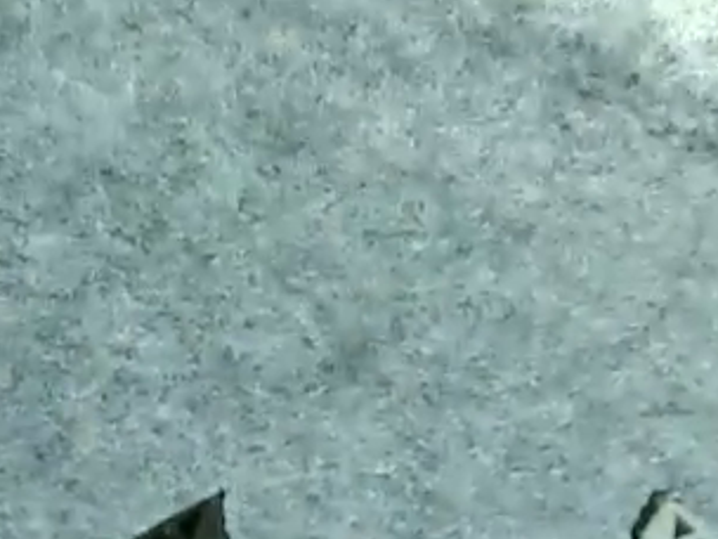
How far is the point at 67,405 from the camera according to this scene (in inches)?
6.06

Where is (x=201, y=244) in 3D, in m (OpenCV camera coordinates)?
(-0.023, -0.004, 0.155)

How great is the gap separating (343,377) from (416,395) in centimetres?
1.1

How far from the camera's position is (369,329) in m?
0.16

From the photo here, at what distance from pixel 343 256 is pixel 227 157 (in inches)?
0.87

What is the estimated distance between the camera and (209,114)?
156mm

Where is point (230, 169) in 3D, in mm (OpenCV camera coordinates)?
(-19, -14, 156)

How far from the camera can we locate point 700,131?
0.16 m

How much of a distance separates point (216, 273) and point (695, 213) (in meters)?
0.07

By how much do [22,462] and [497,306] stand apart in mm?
74

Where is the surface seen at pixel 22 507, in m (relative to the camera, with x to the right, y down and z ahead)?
(-0.050, 0.035, 0.153)

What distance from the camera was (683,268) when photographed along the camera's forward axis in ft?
0.52

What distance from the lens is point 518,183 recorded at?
15.7 centimetres

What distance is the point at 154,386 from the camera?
155mm

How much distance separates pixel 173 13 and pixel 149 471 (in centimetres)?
6.6

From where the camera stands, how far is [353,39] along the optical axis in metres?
0.16

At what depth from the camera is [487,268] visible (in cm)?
15.7
